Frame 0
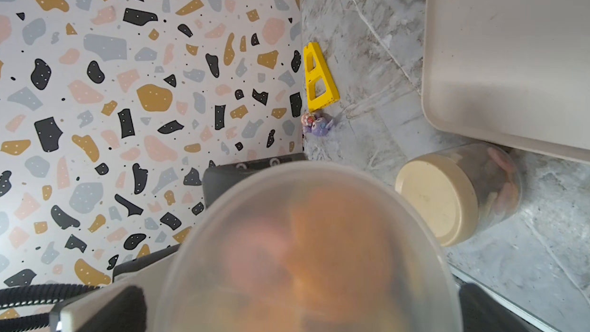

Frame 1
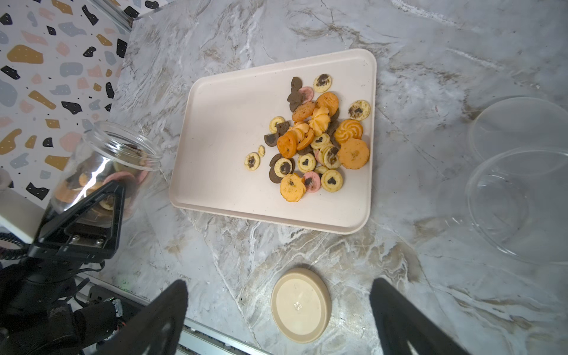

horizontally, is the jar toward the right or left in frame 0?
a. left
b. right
b. right
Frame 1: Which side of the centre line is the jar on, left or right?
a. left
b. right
a. left
